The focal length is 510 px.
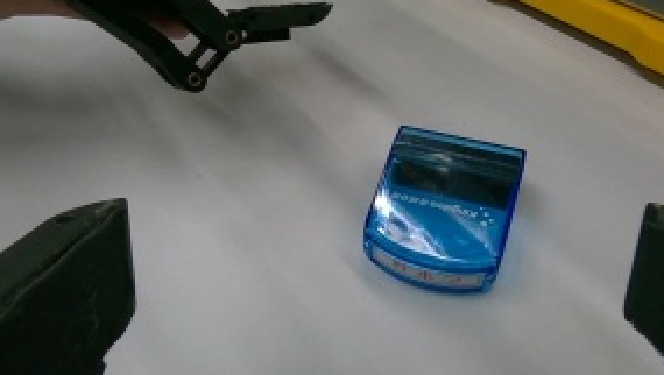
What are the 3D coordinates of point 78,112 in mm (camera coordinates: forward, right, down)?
(262, -133, -39)

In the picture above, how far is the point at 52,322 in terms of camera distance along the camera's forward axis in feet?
0.205

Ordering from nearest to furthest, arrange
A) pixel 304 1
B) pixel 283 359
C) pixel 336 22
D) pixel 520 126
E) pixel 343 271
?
pixel 283 359 → pixel 343 271 → pixel 520 126 → pixel 336 22 → pixel 304 1

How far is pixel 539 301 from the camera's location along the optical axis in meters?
0.173

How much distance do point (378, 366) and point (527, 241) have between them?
7.4cm

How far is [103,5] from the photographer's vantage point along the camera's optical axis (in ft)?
0.575

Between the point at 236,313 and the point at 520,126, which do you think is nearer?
the point at 236,313

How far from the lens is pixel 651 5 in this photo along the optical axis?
23.7 centimetres

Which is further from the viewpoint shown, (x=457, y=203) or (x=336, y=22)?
(x=336, y=22)

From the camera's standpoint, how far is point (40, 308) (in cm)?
6.1

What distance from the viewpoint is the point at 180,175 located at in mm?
225

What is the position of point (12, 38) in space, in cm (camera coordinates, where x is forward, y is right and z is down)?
(31.9, -20.4, -9.6)

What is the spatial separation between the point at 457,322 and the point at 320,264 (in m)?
0.053

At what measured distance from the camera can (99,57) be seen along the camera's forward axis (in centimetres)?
29.6

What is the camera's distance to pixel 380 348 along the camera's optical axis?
0.544 ft

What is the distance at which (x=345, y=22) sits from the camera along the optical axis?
0.994ft

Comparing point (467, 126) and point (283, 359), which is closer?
point (283, 359)

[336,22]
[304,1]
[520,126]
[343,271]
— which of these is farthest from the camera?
[304,1]

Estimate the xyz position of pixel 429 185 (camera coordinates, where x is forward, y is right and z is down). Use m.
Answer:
(0.183, 0.035, -0.001)

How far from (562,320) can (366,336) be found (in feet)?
0.212

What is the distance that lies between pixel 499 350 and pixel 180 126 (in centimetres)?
17.5

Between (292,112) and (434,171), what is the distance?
3.52 inches

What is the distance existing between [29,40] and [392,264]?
11.08 inches
